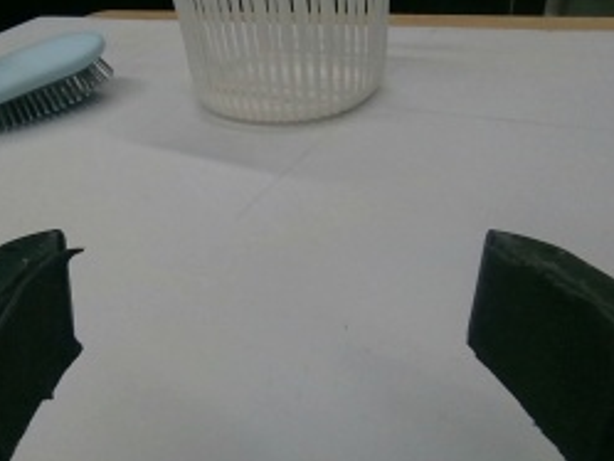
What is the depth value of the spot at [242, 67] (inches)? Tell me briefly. Somewhere near 12.2 inches.
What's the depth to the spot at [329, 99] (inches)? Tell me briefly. The spot at [329, 99] sits about 12.6 inches away.
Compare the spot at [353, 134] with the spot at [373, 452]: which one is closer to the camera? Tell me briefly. The nearer one is the spot at [373, 452].
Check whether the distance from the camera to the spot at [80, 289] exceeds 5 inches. Yes
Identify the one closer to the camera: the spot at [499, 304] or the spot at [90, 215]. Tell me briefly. Going with the spot at [499, 304].
